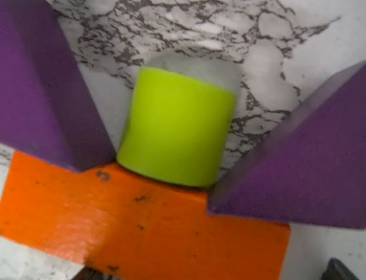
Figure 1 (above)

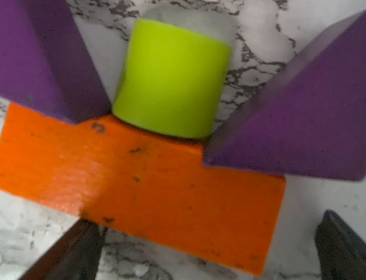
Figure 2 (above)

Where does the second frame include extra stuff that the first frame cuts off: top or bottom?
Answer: bottom
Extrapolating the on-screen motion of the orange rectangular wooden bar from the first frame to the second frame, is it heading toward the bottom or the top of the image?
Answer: the top
